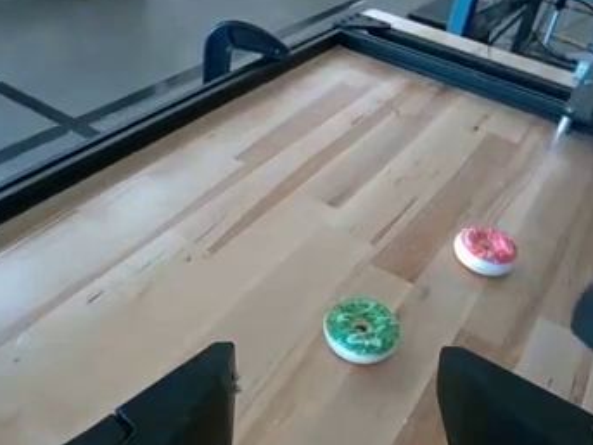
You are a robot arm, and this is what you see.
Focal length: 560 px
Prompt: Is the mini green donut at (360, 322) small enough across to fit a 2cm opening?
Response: no

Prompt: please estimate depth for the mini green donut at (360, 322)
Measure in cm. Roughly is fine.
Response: Around 36cm.

